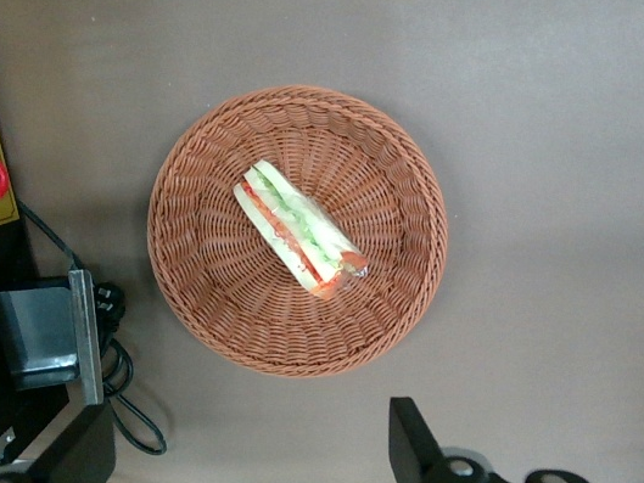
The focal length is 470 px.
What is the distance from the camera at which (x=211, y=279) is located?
1.710 feet

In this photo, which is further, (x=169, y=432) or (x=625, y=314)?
(x=169, y=432)

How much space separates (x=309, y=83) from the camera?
47.5 centimetres

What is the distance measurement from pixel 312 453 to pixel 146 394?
217 mm

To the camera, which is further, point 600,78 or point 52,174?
point 52,174

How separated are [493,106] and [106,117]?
0.40 meters

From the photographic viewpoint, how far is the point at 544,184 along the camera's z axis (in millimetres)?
495

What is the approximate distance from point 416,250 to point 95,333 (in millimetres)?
336

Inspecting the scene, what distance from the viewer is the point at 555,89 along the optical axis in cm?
47.1

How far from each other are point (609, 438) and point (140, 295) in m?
0.59

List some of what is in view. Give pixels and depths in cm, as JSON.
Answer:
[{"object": "sandwich", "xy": [297, 229], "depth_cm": 41.0}, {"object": "basket", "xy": [395, 302], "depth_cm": 49.5}]

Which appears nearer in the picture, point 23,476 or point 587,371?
point 23,476

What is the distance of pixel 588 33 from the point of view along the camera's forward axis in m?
0.46

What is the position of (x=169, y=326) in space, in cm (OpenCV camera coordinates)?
(-17.8, 10.0, 54.8)

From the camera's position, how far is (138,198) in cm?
51.0

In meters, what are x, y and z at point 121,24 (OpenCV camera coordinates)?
(-0.200, -0.215, 0.467)

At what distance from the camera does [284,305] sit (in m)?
0.53

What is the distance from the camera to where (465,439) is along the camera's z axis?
1.890 ft
